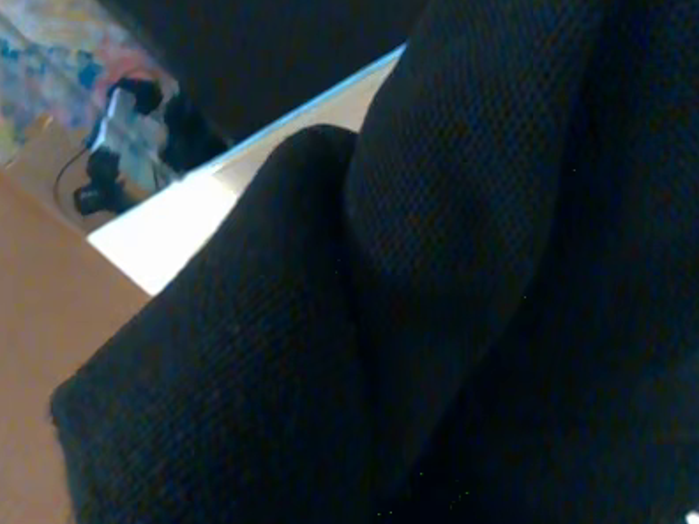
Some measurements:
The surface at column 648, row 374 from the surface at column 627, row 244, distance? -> They're about 0.022 meters apart.
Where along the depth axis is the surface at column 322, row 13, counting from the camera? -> Close to 0.376 meters.
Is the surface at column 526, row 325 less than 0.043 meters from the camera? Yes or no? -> No.
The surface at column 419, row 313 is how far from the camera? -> Somewhere near 0.075 meters.
